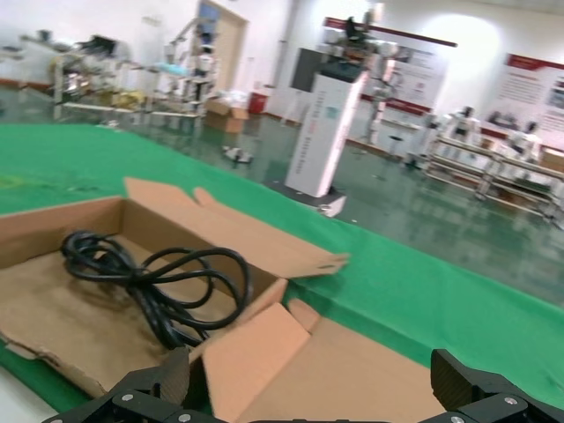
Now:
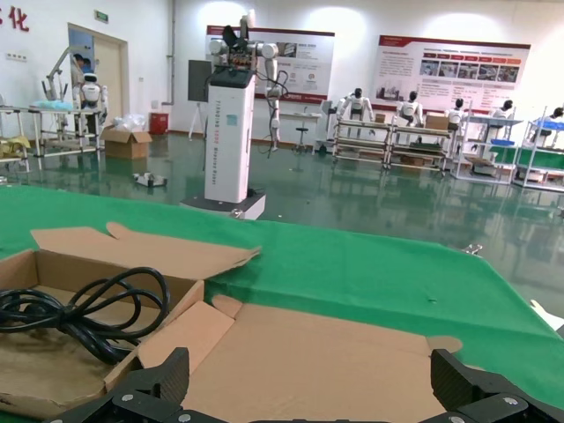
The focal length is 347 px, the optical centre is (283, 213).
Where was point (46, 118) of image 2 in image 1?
[161, 79]
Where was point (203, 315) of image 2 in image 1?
[278, 321]
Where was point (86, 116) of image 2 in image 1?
[196, 84]
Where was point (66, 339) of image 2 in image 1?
[131, 302]
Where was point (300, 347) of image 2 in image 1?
[385, 397]
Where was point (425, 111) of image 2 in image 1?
[541, 146]
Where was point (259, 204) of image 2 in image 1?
[337, 203]
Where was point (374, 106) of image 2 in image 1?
[482, 129]
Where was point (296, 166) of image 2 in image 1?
[381, 174]
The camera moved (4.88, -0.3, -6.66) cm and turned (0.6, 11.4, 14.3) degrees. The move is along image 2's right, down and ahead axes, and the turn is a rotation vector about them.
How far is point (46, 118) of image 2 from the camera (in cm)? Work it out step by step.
Match in image 1: (161, 79)
Lens distortion: small
Without the rotation = (161, 79) rotated by (-0.6, -11.4, -14.3) degrees = (44, 116)
Parallax in x = 44 − 46 = -2 px, too small to triangulate
Depth ≈ 478.6 cm
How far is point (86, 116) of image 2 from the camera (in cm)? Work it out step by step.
Match in image 1: (196, 84)
Lens distortion: small
Without the rotation = (196, 84) rotated by (-0.6, -11.4, -14.3) degrees = (87, 114)
Parallax in y = 114 − 116 = -2 px, too small to triangulate
Depth ≈ 500.5 cm
